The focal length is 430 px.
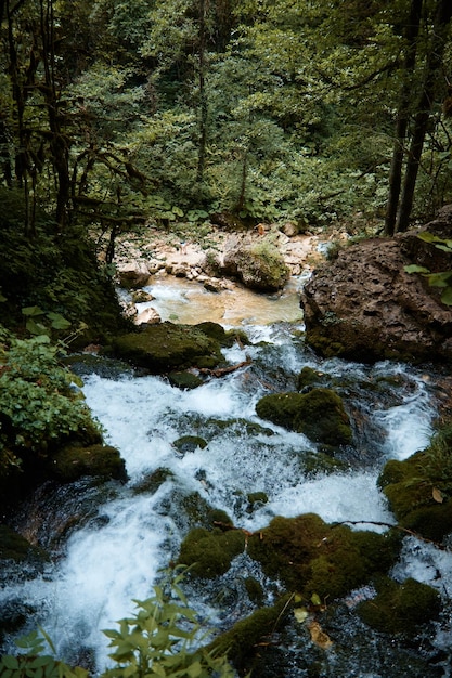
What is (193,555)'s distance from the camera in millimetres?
3285

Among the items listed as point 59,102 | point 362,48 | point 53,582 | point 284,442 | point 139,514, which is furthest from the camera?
point 362,48

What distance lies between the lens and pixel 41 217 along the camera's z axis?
6.67 m

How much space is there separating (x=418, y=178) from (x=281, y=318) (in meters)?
4.28

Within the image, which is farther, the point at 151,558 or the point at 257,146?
the point at 257,146

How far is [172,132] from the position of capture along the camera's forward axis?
13.7 metres

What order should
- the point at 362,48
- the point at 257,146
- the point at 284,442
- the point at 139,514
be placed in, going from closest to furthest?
the point at 139,514
the point at 284,442
the point at 362,48
the point at 257,146

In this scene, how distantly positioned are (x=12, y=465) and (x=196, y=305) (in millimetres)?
8256

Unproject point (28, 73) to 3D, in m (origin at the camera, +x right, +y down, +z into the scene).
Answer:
(-2.68, -3.61, 5.86)

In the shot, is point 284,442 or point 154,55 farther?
point 154,55

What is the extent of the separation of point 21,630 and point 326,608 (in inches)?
78.0

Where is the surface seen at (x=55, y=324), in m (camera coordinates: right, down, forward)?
(-1.70, -0.15, 4.30)

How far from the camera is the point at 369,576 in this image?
316 cm

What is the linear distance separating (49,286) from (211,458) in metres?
3.43

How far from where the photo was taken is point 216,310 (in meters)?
11.1

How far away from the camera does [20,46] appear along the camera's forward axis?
709 centimetres

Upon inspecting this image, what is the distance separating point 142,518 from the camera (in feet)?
11.9

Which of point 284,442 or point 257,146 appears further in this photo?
point 257,146

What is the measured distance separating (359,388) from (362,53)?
625cm

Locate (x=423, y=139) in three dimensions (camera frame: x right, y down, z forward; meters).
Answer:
(3.35, -3.40, 7.32)

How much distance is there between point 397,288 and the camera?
739 cm

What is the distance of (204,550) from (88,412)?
1.70 metres

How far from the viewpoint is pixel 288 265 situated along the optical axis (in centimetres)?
1359
